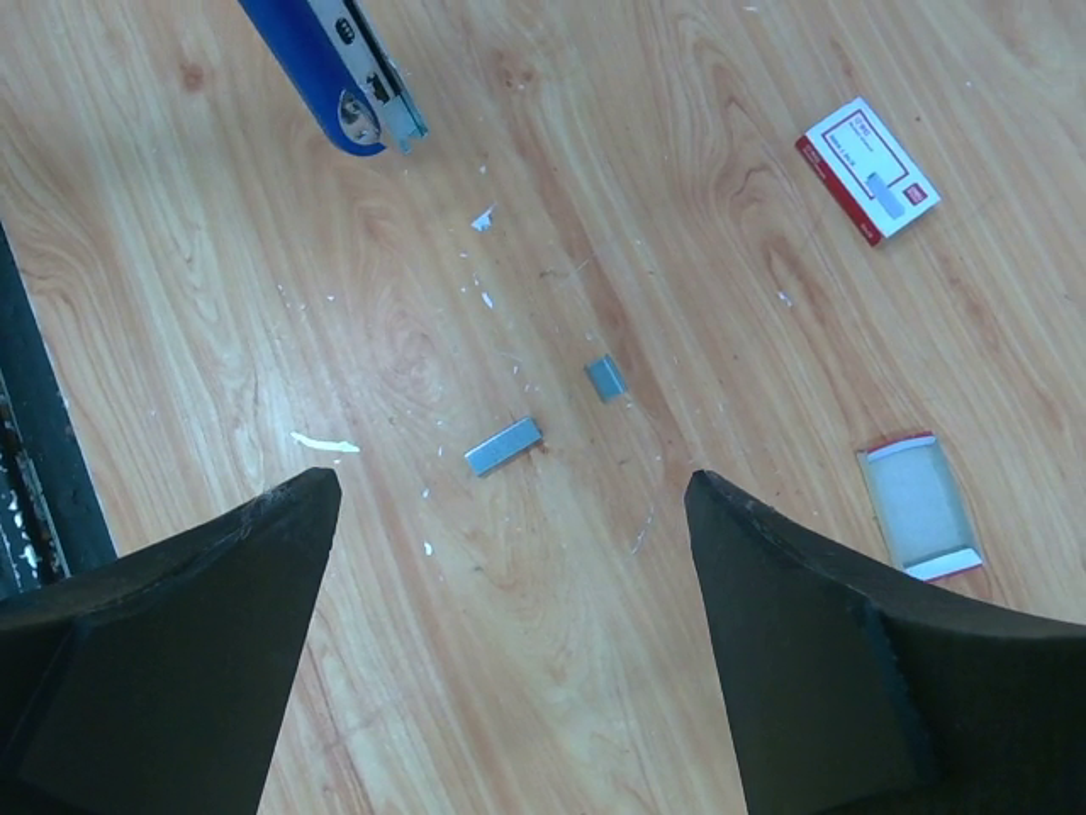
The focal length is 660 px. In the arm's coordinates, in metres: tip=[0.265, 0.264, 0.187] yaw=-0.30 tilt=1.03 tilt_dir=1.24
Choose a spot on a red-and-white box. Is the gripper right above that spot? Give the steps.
Red-and-white box: at (879, 187)
Going straight down, the gripper lands at: (506, 503)
Error right in the picture ≈ 0.189 m
Error up in the picture ≈ 0.160 m
Picture right, in the arm's axes = (cos(yaw), sin(yaw)) = (cos(-0.30), sin(-0.30)) = (0.955, -0.296)
Picture up, in the arm's axes = (-sin(yaw), cos(yaw)) = (0.296, 0.955)
Move = error right × picture right + error up × picture up = 0.189 × (0.955, -0.296) + 0.160 × (0.296, 0.955) = (0.228, 0.097) m
New position = tip + move = (0.265, 0.264) + (0.228, 0.097) = (0.493, 0.361) m
Distance to move = √(0.228² + 0.097²) = 0.248 m
Lined up (within 0.02 m)? 0.248 ≥ 0.02, so no
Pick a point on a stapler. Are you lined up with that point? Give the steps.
Stapler: at (323, 41)
Going straight down, the gripper lands at: (506, 503)
Error right in the picture ≈ -0.070 m
Error up in the picture ≈ 0.168 m
Picture right, in the arm's axes = (cos(yaw), sin(yaw)) = (cos(-0.30), sin(-0.30)) = (0.955, -0.296)
Picture up, in the arm's axes = (-sin(yaw), cos(yaw)) = (0.296, 0.955)
Move = error right × picture right + error up × picture up = -0.070 × (0.955, -0.296) + 0.168 × (0.296, 0.955) = (-0.017, 0.181) m
New position = tip + move = (0.265, 0.264) + (-0.017, 0.181) = (0.248, 0.445) m
Distance to move = √((-0.017)² + 0.181²) = 0.182 m
Lined up (within 0.02 m)? 0.182 ≥ 0.02, so no
